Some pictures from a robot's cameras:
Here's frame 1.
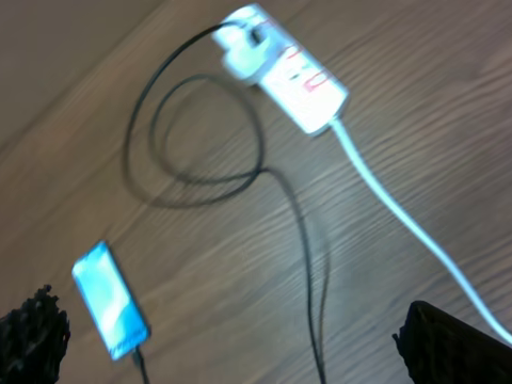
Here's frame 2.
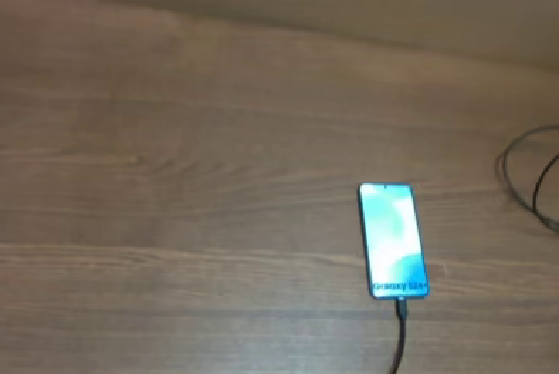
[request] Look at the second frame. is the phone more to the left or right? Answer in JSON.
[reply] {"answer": "right"}
